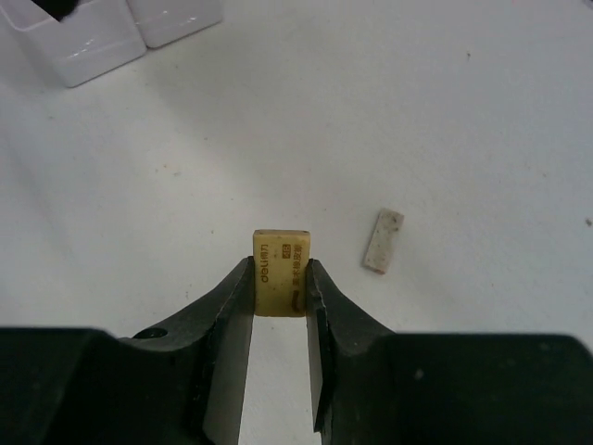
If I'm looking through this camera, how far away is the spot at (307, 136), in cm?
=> 34.9 centimeters
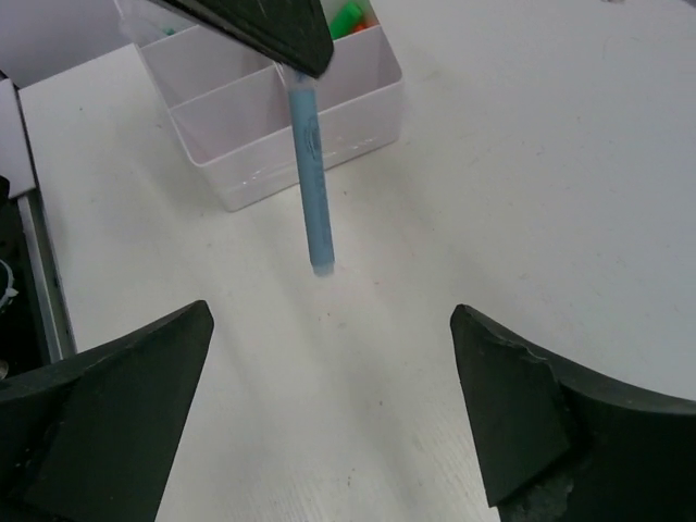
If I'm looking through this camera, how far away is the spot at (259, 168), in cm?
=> 36.3 centimeters
